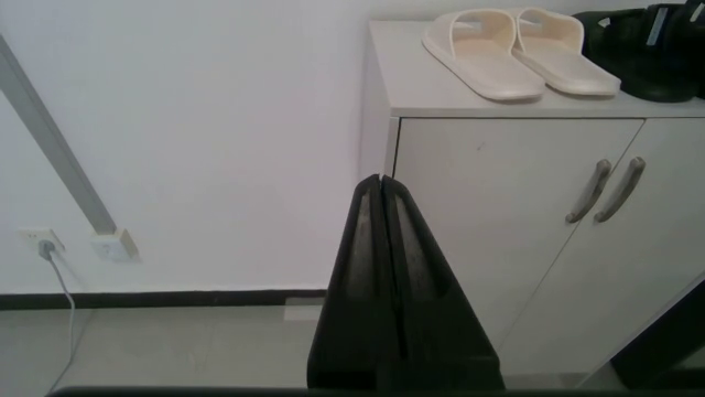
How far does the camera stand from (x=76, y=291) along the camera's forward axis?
77.1 cm

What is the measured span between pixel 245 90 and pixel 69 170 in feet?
1.042

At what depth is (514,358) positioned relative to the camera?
60.6 cm

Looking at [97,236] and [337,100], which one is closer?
[337,100]

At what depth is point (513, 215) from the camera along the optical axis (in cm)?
37.4

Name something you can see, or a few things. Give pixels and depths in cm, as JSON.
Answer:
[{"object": "cabinet", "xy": [497, 221], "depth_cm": 37.7}]

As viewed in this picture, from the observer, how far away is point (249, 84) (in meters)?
0.509

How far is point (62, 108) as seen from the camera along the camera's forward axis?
51.2 centimetres

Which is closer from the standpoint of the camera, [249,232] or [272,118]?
[272,118]

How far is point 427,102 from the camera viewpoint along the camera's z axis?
0.286m

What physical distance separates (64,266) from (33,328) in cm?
19.0

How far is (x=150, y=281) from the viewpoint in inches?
30.06

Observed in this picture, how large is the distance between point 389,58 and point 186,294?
27.17 inches

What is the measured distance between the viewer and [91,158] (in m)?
0.564

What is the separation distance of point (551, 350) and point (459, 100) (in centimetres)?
51.0

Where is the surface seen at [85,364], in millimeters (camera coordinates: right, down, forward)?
(-547, 334, 730)

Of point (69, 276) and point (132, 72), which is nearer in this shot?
point (132, 72)

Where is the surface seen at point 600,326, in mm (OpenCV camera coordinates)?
(390, 194, 550)
